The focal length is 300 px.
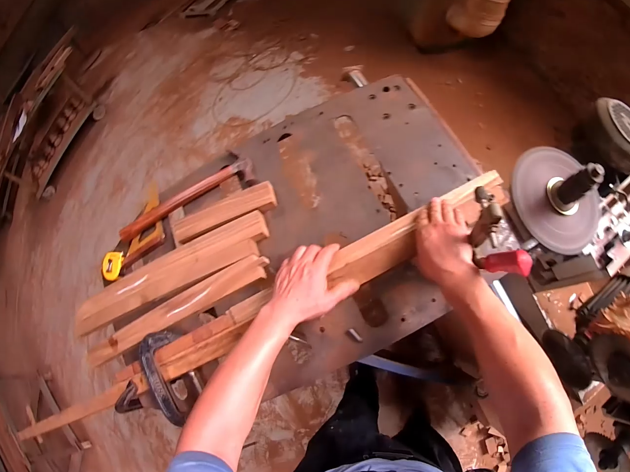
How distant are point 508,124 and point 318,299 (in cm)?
165.8

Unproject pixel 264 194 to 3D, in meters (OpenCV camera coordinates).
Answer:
(-0.097, -0.078, 0.567)

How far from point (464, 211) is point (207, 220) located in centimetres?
48.5

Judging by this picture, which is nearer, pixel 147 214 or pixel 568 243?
pixel 568 243

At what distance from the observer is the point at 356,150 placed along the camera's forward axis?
585mm

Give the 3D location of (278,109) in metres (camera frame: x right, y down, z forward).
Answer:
(-0.224, -0.699, 1.586)

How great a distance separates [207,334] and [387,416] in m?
0.95

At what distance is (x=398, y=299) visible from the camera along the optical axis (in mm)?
503

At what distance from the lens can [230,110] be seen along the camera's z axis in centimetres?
164.6

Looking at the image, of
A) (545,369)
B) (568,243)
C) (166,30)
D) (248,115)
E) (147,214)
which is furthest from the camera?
(166,30)

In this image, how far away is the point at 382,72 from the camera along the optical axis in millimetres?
1584

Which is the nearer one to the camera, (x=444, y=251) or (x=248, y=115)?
(x=444, y=251)

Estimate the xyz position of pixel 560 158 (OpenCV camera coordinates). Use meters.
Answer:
(0.510, -0.171, 0.466)

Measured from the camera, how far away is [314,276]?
1.498 ft

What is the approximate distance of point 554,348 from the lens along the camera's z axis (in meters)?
0.48

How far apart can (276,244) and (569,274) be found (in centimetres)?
69.0

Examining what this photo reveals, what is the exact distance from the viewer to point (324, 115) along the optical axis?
2.047 feet

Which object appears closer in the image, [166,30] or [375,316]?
[375,316]

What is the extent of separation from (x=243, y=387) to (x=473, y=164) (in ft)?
1.89

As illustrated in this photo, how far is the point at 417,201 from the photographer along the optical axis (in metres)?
0.53

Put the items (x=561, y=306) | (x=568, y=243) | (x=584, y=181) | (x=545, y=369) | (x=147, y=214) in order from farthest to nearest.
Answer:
(x=561, y=306), (x=147, y=214), (x=568, y=243), (x=584, y=181), (x=545, y=369)

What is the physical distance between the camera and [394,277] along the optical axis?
50.9cm

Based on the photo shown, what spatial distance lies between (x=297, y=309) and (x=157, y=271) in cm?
33.3
